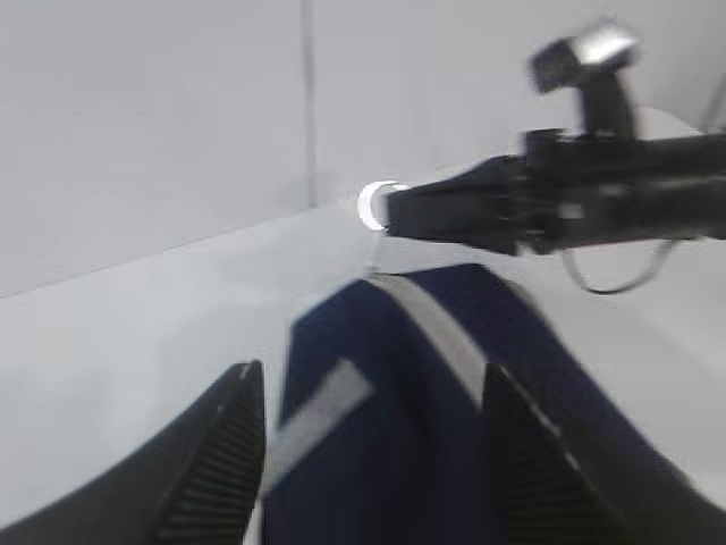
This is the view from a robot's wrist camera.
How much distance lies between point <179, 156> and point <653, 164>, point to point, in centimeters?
About 40.1 centimeters.
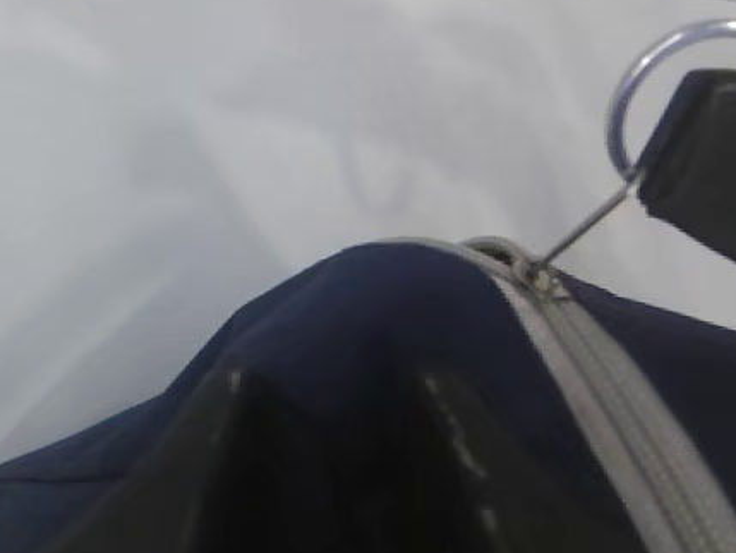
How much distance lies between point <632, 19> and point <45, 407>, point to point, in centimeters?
About 45.7 centimeters.
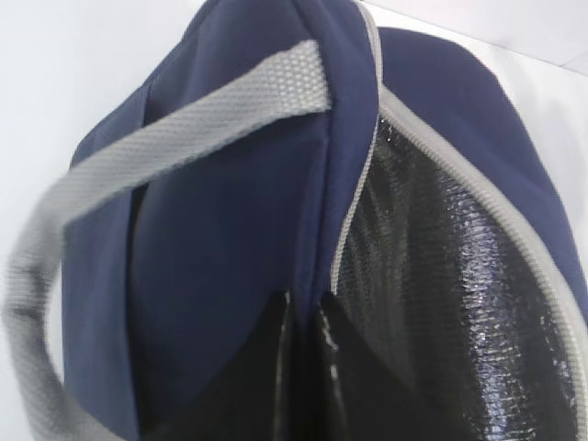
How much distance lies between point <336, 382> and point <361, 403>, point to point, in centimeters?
About 0.7 centimeters.
